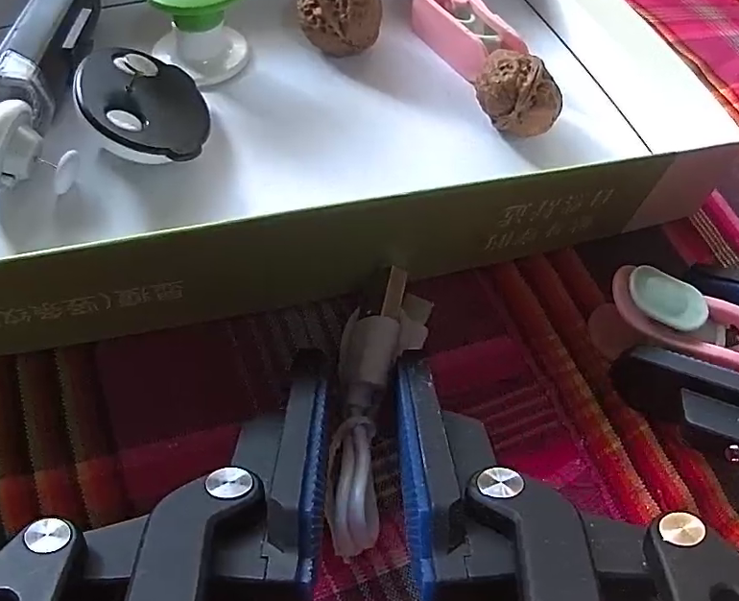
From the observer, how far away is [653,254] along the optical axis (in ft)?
0.54

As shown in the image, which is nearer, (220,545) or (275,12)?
(220,545)

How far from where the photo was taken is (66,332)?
0.387 feet

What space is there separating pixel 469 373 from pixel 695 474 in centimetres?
6.5

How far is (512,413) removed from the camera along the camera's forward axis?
0.13m

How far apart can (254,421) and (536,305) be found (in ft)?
0.27

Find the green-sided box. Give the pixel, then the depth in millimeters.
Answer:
(188,305), 123 millimeters

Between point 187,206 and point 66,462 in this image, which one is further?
point 187,206

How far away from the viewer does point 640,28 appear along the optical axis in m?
0.17

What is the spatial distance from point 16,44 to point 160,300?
93 millimetres

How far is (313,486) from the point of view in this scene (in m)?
0.08

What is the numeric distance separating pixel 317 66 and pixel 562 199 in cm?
9.8

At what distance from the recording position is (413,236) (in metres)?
0.13

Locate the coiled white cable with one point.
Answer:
(356,488)

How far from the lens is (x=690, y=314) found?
0.13m

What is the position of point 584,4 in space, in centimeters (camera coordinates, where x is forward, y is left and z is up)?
(19.5, -8.4, 11.1)

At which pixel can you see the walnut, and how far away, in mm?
(519, 92), 160 mm

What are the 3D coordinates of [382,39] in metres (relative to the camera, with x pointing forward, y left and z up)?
(0.197, -0.005, 0.093)

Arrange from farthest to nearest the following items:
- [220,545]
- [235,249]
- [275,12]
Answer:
[275,12], [235,249], [220,545]

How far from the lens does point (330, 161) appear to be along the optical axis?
0.16 metres
